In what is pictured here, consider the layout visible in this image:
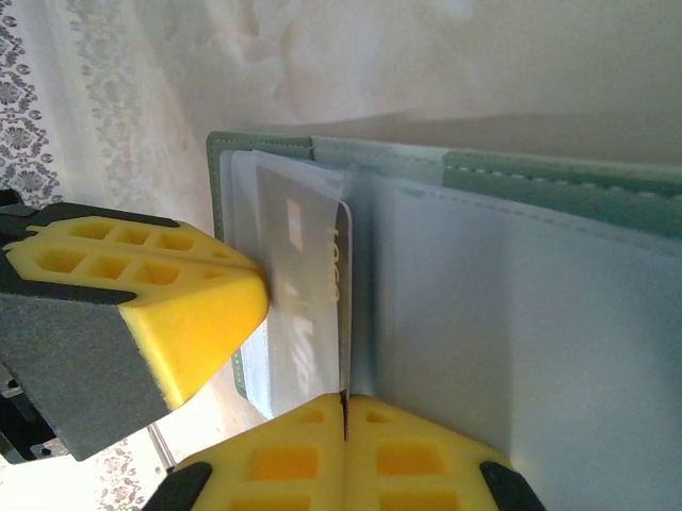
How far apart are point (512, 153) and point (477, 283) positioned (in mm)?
20

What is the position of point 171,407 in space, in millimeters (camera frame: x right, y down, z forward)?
(-45, 39, 110)

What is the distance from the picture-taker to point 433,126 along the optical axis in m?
0.07

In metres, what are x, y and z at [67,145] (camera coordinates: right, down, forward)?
(-0.401, -0.168, 0.608)

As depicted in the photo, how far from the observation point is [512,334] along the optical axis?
0.06 meters

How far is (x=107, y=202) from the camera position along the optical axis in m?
0.48

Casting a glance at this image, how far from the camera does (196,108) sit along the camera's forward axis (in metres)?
0.17

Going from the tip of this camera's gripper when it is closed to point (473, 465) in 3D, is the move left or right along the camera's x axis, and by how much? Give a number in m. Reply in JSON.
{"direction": "right", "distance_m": 0.019}

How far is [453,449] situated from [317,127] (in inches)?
2.94

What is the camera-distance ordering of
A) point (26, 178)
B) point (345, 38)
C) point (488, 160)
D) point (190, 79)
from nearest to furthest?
1. point (488, 160)
2. point (345, 38)
3. point (190, 79)
4. point (26, 178)

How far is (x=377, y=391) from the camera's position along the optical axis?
9.1cm

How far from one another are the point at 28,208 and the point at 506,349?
0.14 metres

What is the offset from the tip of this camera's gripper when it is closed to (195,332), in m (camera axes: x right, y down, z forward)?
(-0.038, -0.017, 0.015)

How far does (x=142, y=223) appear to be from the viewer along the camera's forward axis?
13.1 centimetres

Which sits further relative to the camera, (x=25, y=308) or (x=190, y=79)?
(x=190, y=79)

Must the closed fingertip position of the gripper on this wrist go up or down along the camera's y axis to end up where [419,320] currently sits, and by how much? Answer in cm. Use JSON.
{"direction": "up", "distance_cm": 2.4}

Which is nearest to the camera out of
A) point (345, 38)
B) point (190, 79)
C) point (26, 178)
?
point (345, 38)

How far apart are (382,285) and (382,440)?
28 millimetres

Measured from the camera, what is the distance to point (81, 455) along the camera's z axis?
0.11 metres

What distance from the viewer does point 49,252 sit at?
0.352 ft

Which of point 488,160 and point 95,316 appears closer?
point 488,160

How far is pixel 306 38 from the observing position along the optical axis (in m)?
0.10

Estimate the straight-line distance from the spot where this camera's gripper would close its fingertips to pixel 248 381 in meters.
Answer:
0.08

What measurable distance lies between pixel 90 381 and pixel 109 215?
54mm

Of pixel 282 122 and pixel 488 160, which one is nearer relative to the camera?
pixel 488 160

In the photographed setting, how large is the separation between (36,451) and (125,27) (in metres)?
0.21

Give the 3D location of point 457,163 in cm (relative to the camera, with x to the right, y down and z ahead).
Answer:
(1.9, -1.6, 6.7)
